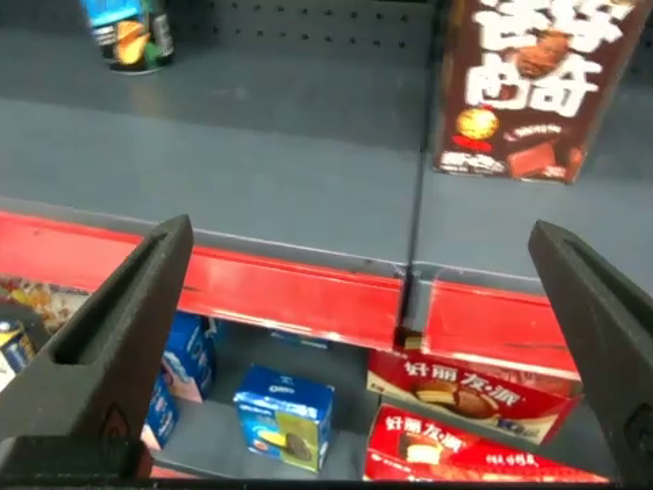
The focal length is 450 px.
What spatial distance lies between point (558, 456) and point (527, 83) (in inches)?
19.53

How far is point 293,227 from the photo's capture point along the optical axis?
0.269m

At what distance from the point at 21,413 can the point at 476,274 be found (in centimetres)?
21.9

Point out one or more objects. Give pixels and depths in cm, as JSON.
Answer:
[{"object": "brown box", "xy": [532, 82], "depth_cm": 27.1}]

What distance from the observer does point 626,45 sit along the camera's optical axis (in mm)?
252

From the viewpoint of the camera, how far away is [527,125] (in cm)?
29.0

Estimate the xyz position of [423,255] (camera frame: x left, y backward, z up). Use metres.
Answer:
(-0.055, -0.253, -0.006)

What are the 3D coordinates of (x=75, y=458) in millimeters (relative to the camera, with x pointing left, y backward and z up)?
(35, -62, -29)

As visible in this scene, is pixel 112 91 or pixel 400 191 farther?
pixel 112 91

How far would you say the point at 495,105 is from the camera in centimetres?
28.3

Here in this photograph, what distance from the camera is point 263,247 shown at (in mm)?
259

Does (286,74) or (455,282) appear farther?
(286,74)

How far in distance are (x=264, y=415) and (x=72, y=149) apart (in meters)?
0.337

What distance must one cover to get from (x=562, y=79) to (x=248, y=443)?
1.683ft

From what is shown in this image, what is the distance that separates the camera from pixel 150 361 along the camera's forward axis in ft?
0.313

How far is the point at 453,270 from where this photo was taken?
246mm

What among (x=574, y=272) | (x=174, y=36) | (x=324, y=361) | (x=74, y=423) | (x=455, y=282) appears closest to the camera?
(x=74, y=423)

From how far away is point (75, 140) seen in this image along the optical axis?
0.331m
